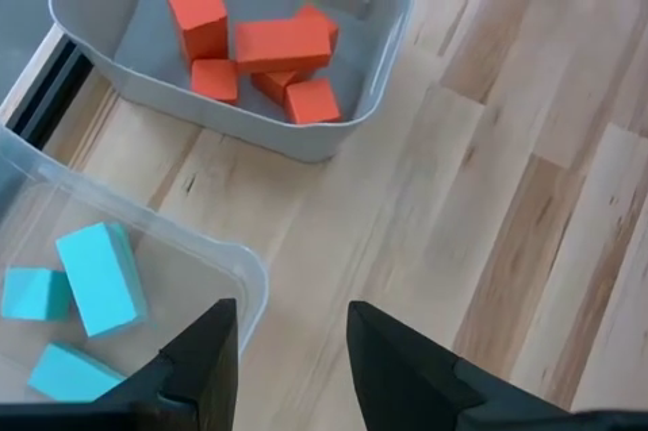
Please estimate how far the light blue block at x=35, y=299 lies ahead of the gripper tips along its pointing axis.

13.6 centimetres

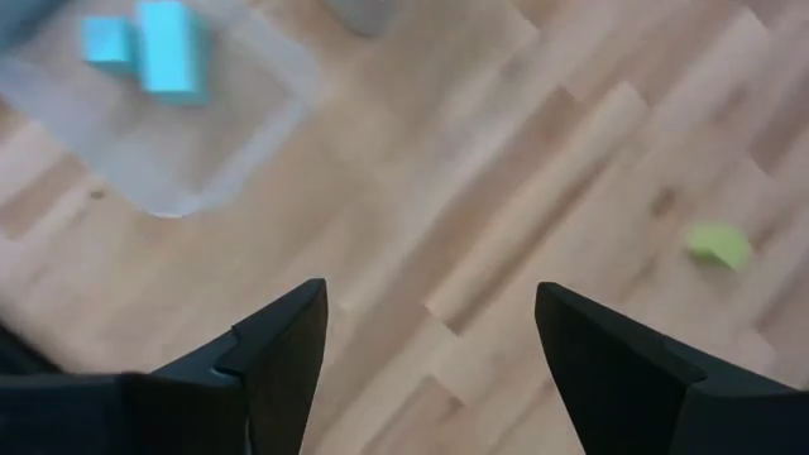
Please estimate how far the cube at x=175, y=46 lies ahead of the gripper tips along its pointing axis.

19.7 centimetres

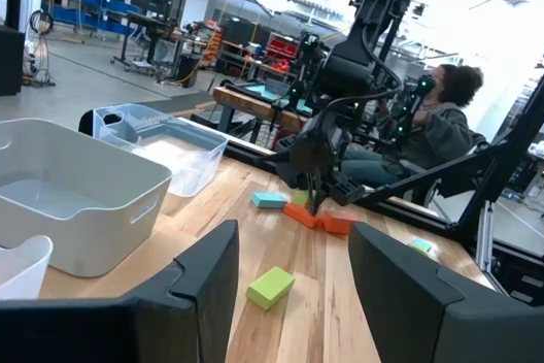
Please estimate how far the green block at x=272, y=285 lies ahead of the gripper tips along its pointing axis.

20.4 centimetres

